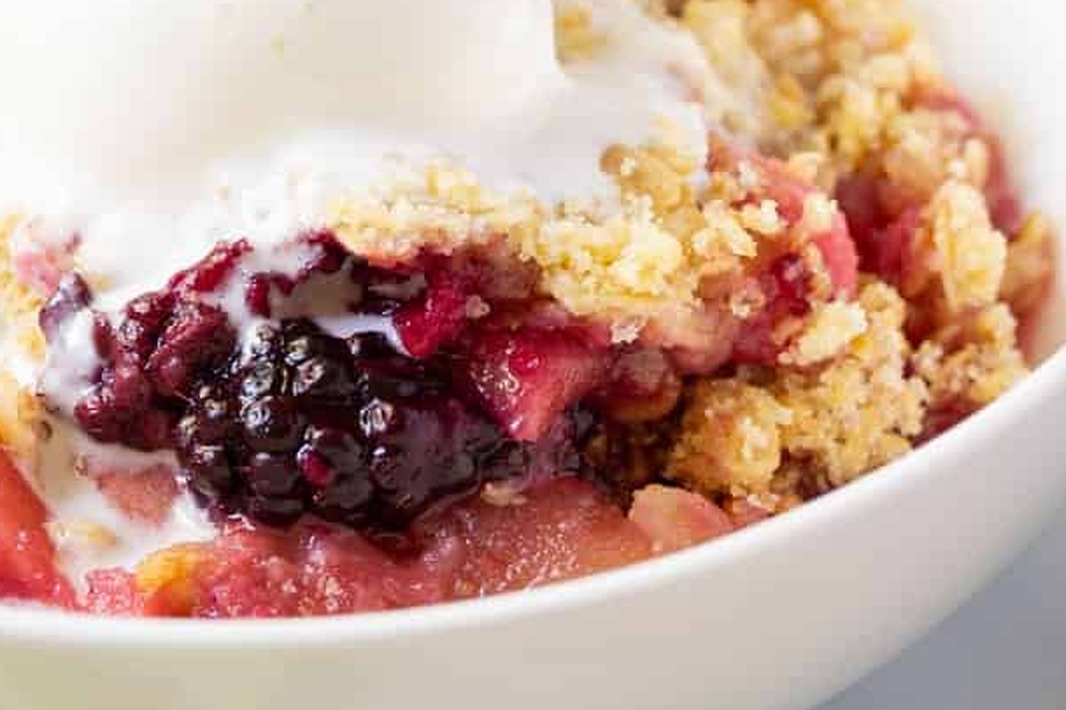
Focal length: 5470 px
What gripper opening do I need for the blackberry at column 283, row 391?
2.2 centimeters
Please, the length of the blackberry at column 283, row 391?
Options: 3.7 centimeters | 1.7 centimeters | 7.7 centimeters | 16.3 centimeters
3.7 centimeters
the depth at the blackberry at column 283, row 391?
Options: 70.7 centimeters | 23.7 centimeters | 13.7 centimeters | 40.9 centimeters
40.9 centimeters
